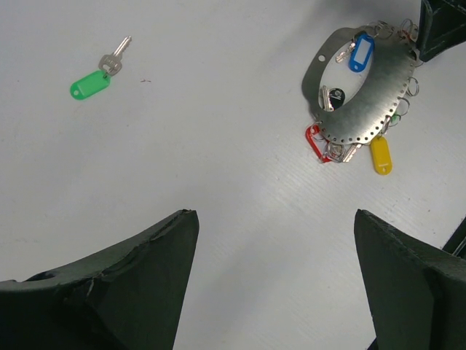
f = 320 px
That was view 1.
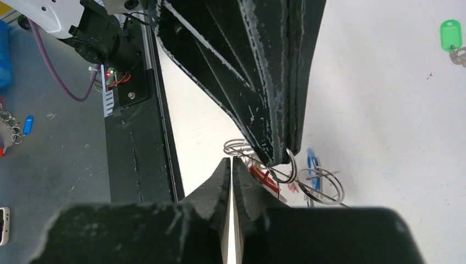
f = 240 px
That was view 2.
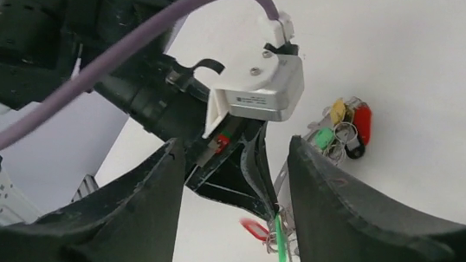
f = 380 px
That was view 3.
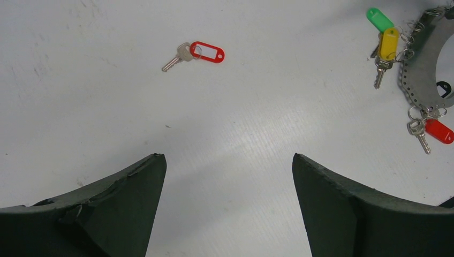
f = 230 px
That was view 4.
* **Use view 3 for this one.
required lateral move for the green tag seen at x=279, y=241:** right
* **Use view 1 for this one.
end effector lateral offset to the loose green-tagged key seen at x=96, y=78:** 21.5 centimetres to the left
